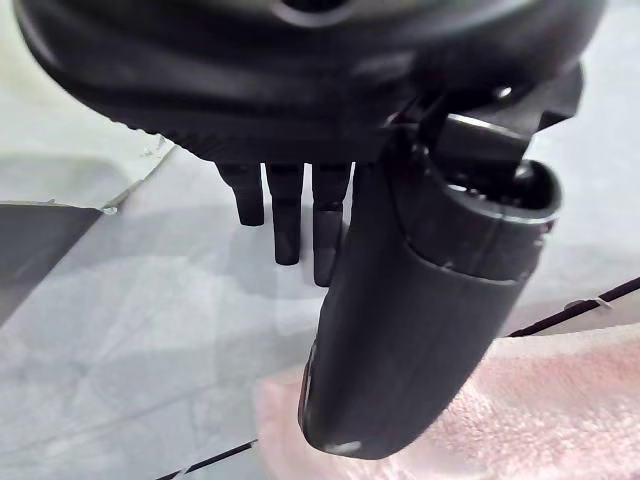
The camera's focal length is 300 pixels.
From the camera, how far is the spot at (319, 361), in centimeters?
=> Close to 8.8 centimeters.
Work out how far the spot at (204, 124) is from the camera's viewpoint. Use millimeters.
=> 61 millimeters from the camera.
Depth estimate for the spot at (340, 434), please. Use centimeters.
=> Maybe 9.6 centimeters.
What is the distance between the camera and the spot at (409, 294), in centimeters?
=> I'd say 6.1 centimeters.
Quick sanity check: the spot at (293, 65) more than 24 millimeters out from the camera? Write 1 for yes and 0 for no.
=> 1
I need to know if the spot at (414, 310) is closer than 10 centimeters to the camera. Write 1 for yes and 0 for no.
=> 1
